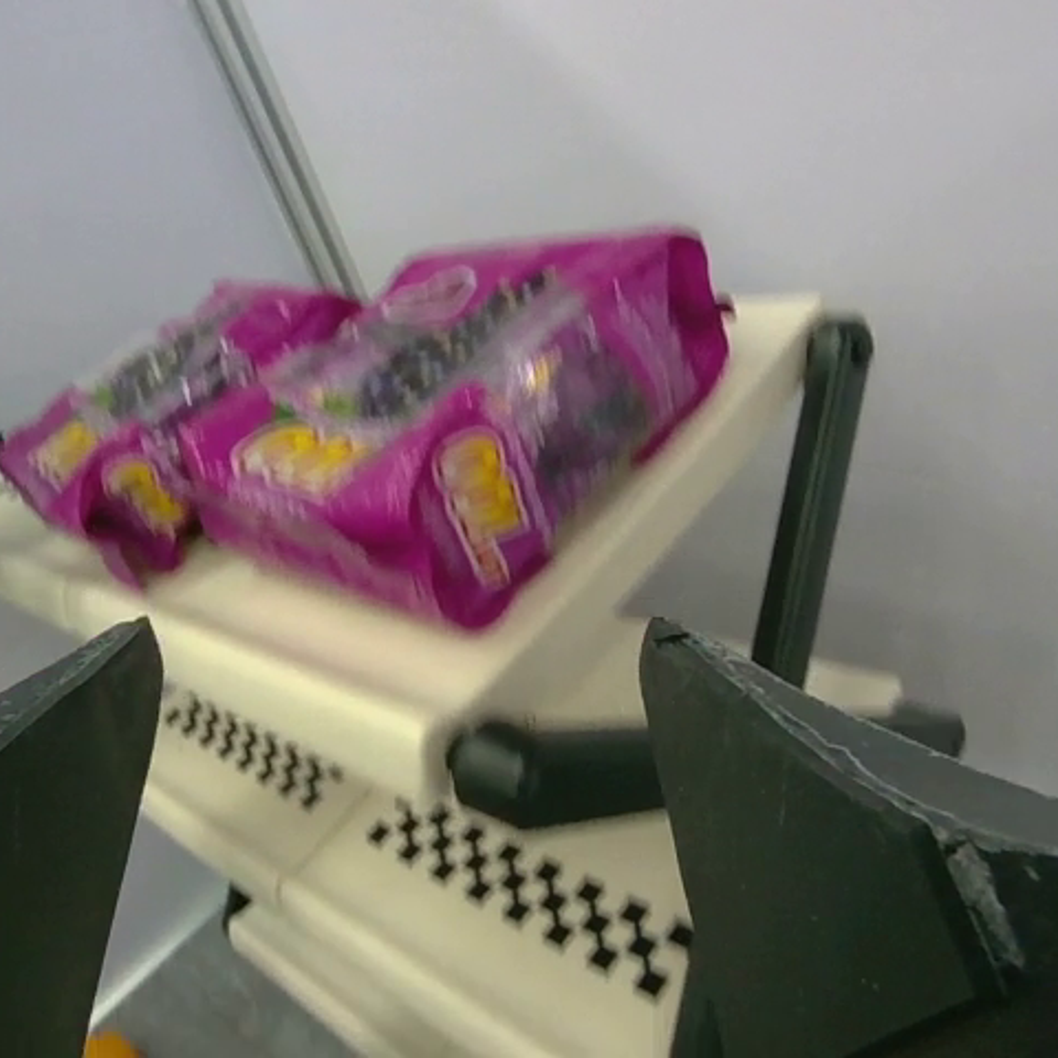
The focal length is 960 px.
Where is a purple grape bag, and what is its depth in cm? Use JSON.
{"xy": [395, 468], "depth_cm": 25.5}
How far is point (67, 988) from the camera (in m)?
0.108
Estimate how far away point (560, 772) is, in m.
0.235
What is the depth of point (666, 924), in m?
0.405
